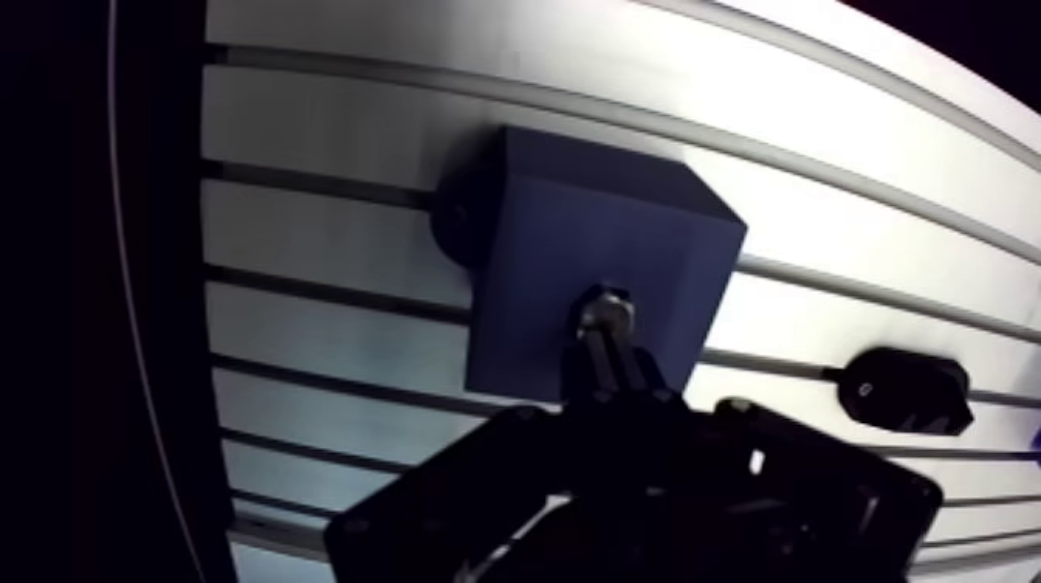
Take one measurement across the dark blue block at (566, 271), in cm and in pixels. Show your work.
Physical span ≈ 7.6 cm
Edge pixels: (481, 257), (721, 297)
Span in pixels = √((721 − 481)² + (297 − 257)²) = 243 px
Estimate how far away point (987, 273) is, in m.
0.250
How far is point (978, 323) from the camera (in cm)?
27.2
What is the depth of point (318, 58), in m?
0.216
